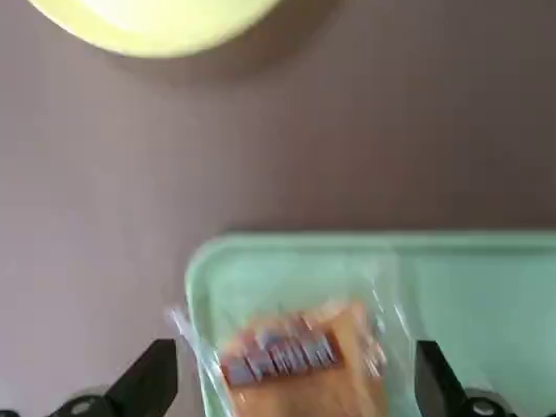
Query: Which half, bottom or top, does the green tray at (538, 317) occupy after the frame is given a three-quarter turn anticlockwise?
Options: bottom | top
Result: bottom
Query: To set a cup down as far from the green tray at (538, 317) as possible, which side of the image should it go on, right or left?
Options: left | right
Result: left
